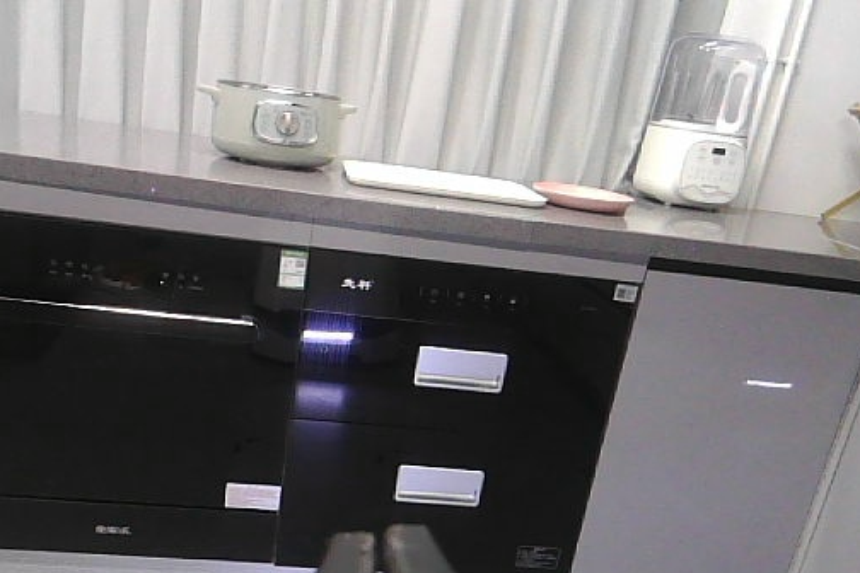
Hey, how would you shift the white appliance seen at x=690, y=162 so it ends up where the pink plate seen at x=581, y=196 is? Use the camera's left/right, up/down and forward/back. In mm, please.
295 mm left, 124 mm down, 243 mm back
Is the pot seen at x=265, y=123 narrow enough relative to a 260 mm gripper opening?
yes
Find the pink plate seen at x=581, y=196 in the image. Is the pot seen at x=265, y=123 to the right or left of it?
left
